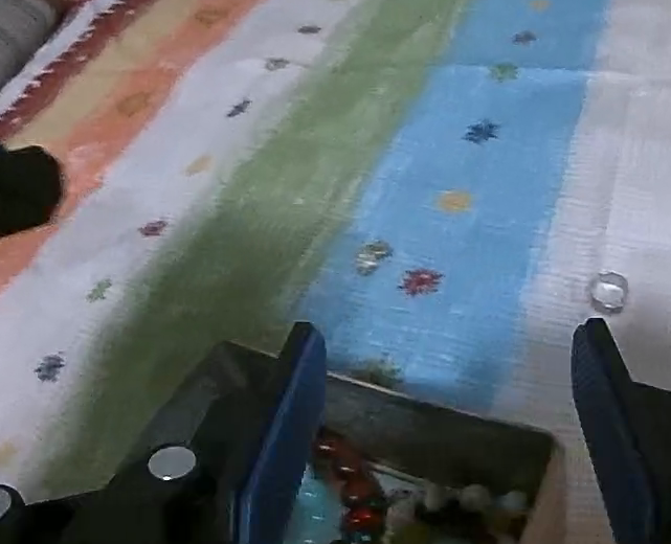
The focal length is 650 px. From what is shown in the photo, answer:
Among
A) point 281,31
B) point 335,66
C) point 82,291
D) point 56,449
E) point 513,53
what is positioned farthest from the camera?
point 281,31

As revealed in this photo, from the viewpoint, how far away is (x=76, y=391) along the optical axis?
1.091 ft

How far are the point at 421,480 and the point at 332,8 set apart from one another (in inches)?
17.12

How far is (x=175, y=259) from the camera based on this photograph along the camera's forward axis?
0.382m

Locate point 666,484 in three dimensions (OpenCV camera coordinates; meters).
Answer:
(0.042, 0.030, 0.074)

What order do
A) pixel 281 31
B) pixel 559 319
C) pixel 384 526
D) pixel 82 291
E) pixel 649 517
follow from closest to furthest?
pixel 649 517
pixel 384 526
pixel 559 319
pixel 82 291
pixel 281 31

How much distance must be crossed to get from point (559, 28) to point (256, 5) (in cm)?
30.4

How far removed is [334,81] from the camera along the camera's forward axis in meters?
0.464

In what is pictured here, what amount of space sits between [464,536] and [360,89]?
1.054 ft

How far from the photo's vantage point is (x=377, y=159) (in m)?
0.393

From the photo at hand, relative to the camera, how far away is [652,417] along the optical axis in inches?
3.39

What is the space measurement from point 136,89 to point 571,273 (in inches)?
16.66

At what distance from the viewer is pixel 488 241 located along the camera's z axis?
0.328 metres

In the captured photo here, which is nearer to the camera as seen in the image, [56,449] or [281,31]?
[56,449]

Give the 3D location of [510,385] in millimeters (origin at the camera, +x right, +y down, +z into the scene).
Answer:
(74, 51, 271)

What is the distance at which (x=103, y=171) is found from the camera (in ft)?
1.559

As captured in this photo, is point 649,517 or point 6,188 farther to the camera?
point 6,188

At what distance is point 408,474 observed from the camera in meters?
0.253

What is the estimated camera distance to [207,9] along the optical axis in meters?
0.621

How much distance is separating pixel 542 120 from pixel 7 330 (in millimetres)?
366

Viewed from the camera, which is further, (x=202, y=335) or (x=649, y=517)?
(x=202, y=335)

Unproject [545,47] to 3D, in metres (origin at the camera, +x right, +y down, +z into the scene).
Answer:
(0.147, -0.159, 0.419)

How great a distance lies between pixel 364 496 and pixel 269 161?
0.240 m
